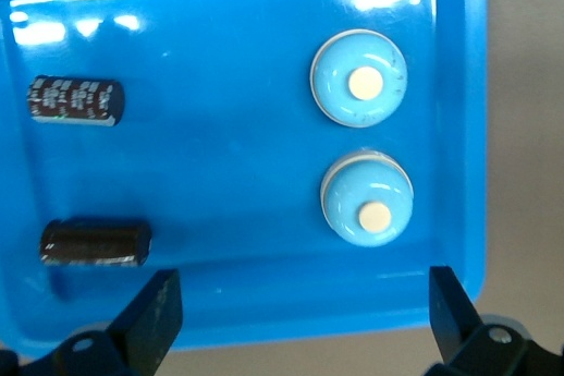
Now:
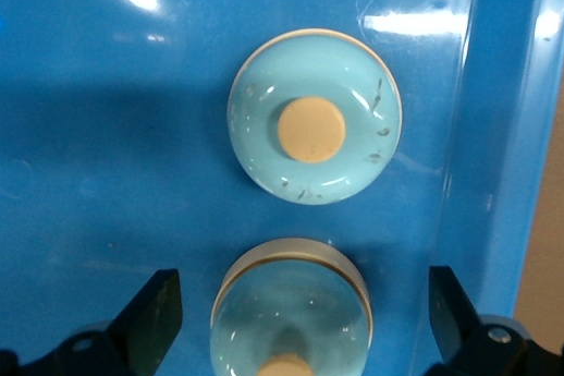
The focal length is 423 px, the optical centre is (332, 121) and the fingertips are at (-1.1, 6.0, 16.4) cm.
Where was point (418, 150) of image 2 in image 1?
[418, 85]
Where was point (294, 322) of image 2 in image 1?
[370, 190]
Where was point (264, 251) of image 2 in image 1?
[343, 160]
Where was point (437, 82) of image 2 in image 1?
[422, 45]
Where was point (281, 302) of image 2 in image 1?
[362, 181]
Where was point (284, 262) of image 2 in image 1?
[357, 163]
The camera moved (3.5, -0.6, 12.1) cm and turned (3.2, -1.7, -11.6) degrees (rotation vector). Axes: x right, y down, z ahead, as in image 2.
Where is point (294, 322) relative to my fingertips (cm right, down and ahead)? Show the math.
Same point in image 1: (370, 190)
Lens distortion: small
With the camera's turn undone = (370, 190) rotated by (-3.2, 1.7, 11.6) degrees = (366, 222)
Parallax in y = 222 − 322 = -100 px
Pixels from centre = 222 − 121 = 101 px
Depth = (focal length × move down − pixels from centre × move ahead) ÷ parallax = (423 × (-0.6) − 101 × 12.1) ÷ (-100) = (-253.8 − 1222.1) ÷ (-100) = -1475.9 ÷ (-100) = 14.8 cm
Right of the camera = (x − centre x) × depth ÷ focal length = (294 − 332) × 14.8 ÷ 423 = -1.3 cm
Down from the camera = (y − centre y) × depth ÷ focal length = (322 − 121) × 14.8 ÷ 423 = 7.0 cm
Offset = (right, down, depth) − fingertips = (-1.3, 7.0, 14.8) − (-1.1, 6.0, 16.4) = (-0.2, 1.0, -1.6) cm
Would closing now pinch that exact spot? yes
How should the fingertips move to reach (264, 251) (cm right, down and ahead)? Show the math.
Same point in image 1: (343, 160)
Lens distortion: small
With the camera's turn undone = (343, 160) rotated by (-3.2, 1.7, 11.6) degrees = (345, 187)
Parallax in x = 345 − 264 = 81 px
Pixels from centre = 345 − 332 = 13 px
Depth = (focal length × move right − pixels from centre × move ahead) ÷ parallax = (423 × 3.5 − 13 × 12.1) ÷ 81 = (1480.5 − 157.3) ÷ 81 = 1323.2 ÷ 81 = 16.3 cm
Right of the camera = (x − centre x) × depth ÷ focal length = (264 − 332) × 16.3 ÷ 423 = -2.6 cm
Down from the camera = (y − centre y) × depth ÷ focal length = (251 − 121) × 16.3 ÷ 423 = 5.0 cm
Offset = (right, down, depth) − fingertips = (-2.6, 5.0, 16.3) − (-1.1, 6.0, 16.4) = (-1.5, -1.0, -0.1) cm
Would closing now pinch that exact spot? yes
